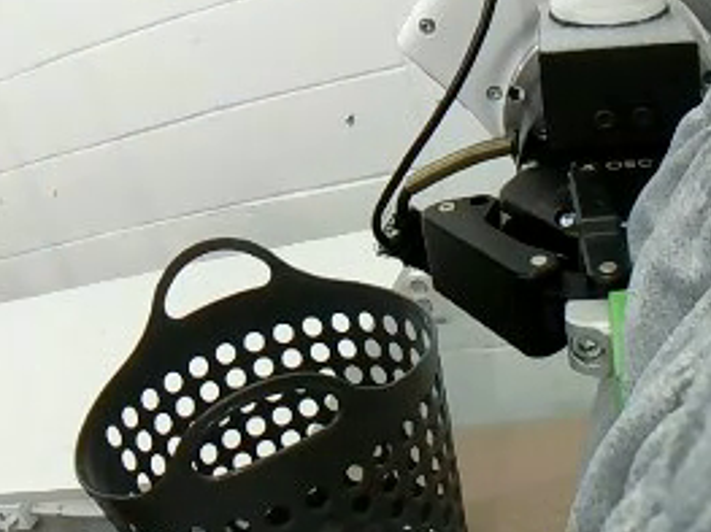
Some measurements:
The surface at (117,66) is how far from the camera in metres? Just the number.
1.88
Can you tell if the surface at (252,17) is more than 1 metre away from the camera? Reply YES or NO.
YES
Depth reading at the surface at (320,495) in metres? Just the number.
0.50
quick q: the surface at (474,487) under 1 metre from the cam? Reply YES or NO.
YES
